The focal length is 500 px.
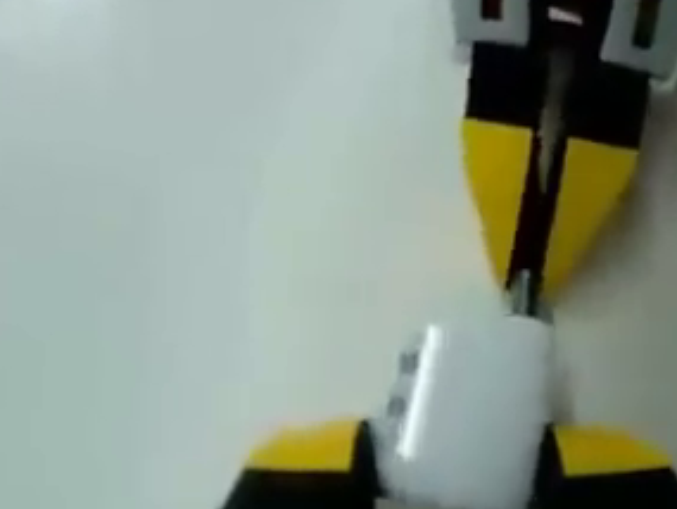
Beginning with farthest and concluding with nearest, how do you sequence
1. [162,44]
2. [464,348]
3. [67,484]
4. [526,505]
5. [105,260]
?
[162,44] > [105,260] > [67,484] > [464,348] > [526,505]

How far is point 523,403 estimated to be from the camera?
105mm

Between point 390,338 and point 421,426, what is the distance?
0.047 metres

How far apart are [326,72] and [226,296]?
0.116 m

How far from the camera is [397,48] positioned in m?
0.226

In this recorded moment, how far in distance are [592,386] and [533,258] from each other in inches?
1.74

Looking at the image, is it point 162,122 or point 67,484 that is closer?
point 67,484

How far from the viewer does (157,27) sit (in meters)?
0.261

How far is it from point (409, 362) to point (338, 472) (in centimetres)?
3.8

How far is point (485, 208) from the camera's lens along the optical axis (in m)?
0.140

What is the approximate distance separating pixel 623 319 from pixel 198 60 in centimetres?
22.5

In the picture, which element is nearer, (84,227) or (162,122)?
(84,227)

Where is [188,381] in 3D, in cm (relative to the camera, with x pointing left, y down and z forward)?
(4.8, 4.0, 15.0)

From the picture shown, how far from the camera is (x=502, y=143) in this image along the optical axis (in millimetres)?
132

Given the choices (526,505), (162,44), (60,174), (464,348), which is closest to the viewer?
(526,505)

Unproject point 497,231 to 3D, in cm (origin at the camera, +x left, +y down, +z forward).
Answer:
(-4.6, -0.6, 14.1)

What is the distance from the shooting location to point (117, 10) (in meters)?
0.283

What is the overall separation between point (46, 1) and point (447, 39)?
1.062ft

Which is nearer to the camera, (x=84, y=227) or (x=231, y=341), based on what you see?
(x=231, y=341)

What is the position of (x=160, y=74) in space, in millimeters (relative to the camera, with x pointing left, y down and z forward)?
(95, -87, 234)

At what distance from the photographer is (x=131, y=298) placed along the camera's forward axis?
0.168 meters

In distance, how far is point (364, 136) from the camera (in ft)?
0.643

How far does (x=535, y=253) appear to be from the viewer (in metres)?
0.144
